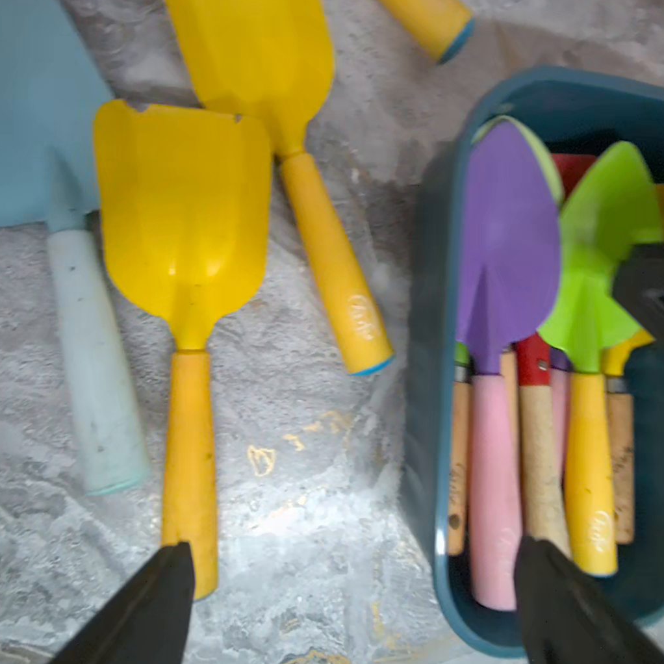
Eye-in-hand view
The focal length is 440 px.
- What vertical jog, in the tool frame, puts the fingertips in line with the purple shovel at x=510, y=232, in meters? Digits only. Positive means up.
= 0.024
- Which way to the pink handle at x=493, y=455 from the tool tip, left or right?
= right
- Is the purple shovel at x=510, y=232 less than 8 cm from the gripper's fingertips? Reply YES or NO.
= NO
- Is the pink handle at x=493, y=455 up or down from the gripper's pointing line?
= down
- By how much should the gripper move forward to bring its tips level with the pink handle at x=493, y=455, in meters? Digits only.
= 0.095
